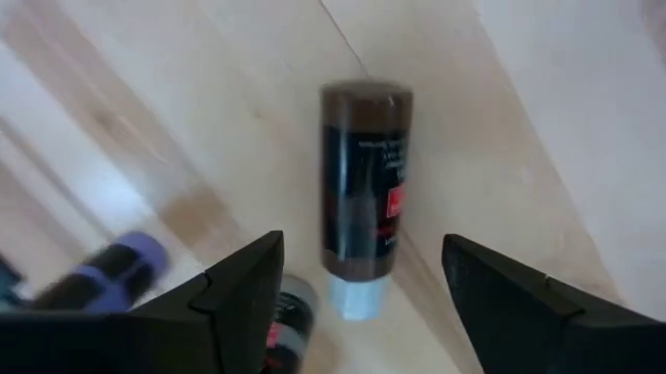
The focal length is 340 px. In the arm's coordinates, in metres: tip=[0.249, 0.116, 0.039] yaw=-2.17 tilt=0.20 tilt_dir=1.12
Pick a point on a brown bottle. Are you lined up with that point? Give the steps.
Brown bottle: pixel (361, 184)
Spot straight below the gripper: (372, 224)
Error right in the picture ≈ -0.005 m
Error up in the picture ≈ 0.016 m
Picture right, in the arm's axes = (cos(yaw), sin(yaw)) = (cos(-2.17), sin(-2.17)) = (-0.564, -0.826)
Picture up, in the arm's axes = (-sin(yaw), cos(yaw)) = (0.826, -0.564)
Move = error right × picture right + error up × picture up = -0.005 × (-0.564, -0.826) + 0.016 × (0.826, -0.564) = (0.016, -0.005) m
New position = tip + move = (0.249, 0.116) + (0.016, -0.005) = (0.265, 0.111) m
Distance to move = √(0.016² + (-0.005)²) = 0.017 m
Lined up (within 0.02 m)? 0.017 < 0.02, so yes
